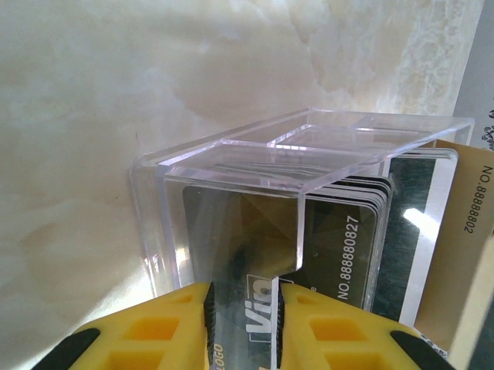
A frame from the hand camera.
**Depth reading at the dark card seen at 340,231? Roughly is fine.**
Maybe 8 centimeters.

**Do we move right or left to line up with the dark card seen at 340,231?**
Hmm, right.

**My fingers need to get to the tan card seen at 463,231. Left or right, up or down, forward or back, by how much each? Roughly is fine.**
7 centimeters right, 1 centimeter up and 2 centimeters forward to get there.

